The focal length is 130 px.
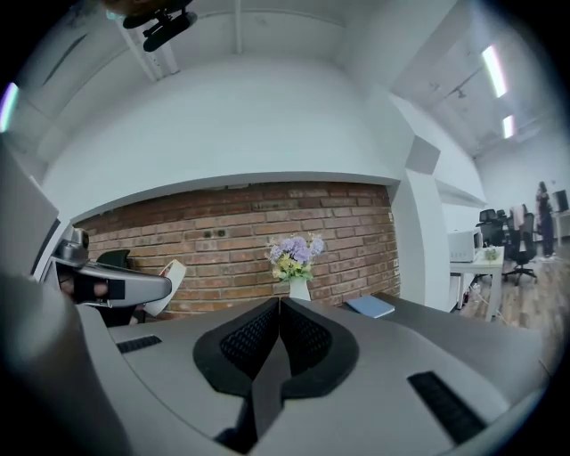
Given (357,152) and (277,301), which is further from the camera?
(357,152)

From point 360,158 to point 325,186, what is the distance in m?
0.257

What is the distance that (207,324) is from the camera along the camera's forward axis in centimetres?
6.1

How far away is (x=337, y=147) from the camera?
61.5 cm

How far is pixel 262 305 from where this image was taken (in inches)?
3.68

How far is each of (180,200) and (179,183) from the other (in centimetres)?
14.9

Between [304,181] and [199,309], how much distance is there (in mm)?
865

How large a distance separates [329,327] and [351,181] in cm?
79.3

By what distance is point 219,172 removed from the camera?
0.520 metres

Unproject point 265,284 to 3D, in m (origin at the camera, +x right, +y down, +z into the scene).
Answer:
(-0.076, 0.255, 0.612)

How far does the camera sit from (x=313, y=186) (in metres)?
0.711

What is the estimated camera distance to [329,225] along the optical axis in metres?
0.693

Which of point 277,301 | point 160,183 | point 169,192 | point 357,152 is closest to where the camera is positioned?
point 277,301

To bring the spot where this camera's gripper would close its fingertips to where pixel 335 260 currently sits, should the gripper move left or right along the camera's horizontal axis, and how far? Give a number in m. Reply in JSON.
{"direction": "right", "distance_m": 0.288}

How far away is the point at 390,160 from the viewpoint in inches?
26.34

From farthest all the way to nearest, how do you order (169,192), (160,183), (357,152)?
(357,152) > (169,192) > (160,183)

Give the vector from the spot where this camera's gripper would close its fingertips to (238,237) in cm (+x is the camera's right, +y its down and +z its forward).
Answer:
(-20.2, -2.3, 52.0)

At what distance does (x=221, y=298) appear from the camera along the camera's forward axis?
1.883ft

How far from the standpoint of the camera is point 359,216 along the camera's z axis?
72.7cm

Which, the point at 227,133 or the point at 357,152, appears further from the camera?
the point at 357,152

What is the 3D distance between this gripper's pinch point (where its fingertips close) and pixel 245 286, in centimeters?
56.0

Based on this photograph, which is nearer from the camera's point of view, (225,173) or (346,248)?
(225,173)

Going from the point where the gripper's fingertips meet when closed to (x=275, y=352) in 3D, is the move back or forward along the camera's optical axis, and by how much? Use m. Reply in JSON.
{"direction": "forward", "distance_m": 0.251}

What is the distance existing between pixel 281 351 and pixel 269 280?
310 millimetres

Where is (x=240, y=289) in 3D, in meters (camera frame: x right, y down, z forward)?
(-0.198, 0.275, 0.593)

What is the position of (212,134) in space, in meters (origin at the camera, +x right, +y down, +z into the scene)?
(-0.346, -0.485, 0.541)

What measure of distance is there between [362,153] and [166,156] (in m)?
1.041
